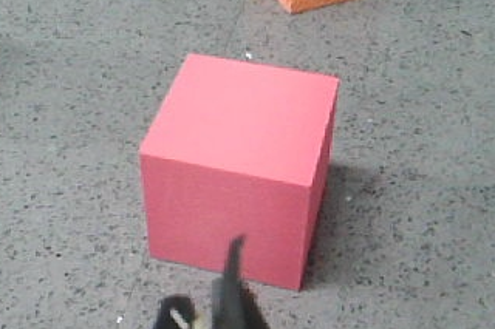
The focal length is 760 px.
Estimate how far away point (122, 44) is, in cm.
41.3
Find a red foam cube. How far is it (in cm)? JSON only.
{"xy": [235, 147], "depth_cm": 26.7}
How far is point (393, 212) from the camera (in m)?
0.322
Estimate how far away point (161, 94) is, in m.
0.381
